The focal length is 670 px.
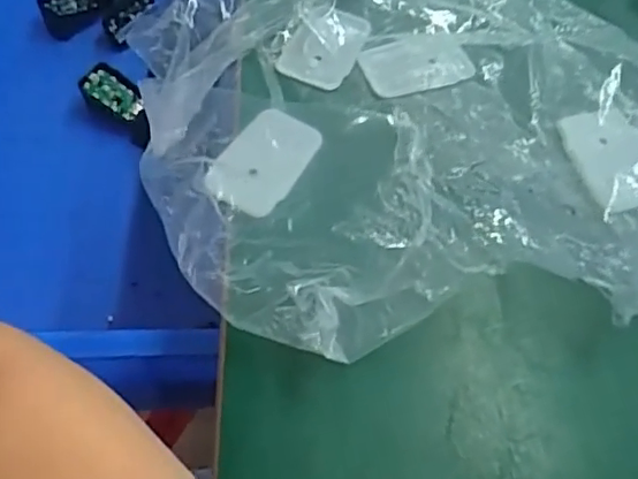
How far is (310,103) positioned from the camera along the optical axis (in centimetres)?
40.4

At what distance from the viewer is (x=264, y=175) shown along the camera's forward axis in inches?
14.52

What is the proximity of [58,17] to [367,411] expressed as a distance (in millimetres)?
617

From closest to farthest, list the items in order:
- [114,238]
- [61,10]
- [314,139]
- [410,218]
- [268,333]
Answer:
[410,218] → [268,333] → [314,139] → [114,238] → [61,10]

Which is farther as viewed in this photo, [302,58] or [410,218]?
[302,58]

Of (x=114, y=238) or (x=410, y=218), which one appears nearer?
(x=410, y=218)

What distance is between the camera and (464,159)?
369 mm

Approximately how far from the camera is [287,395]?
0.314 metres

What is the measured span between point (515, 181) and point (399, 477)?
0.554 ft

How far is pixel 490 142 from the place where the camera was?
0.381 meters

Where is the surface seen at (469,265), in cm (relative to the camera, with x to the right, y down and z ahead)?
(6.7, 1.1, 29.6)

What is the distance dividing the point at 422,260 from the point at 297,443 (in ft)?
0.333

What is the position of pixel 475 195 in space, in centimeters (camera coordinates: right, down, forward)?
(8.2, -2.3, 35.1)

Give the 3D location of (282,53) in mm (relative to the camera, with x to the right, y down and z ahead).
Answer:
(-23, -117, 418)

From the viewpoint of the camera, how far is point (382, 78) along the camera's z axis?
404 millimetres

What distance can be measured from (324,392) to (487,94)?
204 mm

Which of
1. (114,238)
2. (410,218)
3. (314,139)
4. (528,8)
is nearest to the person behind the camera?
(410,218)

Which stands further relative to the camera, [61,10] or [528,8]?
[61,10]

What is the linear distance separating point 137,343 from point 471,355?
225mm

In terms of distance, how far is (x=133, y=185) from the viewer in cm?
65.8

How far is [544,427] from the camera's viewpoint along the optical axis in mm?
312

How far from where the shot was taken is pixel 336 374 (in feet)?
1.035
